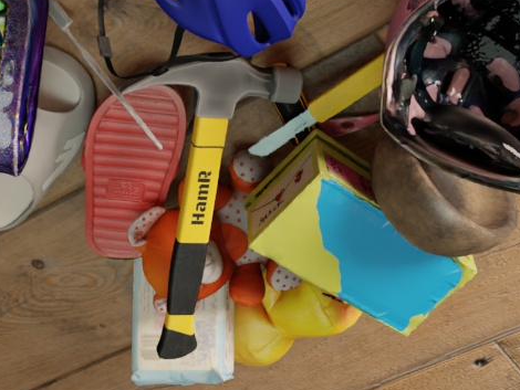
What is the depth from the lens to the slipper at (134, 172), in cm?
107.2
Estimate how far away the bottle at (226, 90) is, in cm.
103.3
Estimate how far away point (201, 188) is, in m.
0.97
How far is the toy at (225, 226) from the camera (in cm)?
108.1
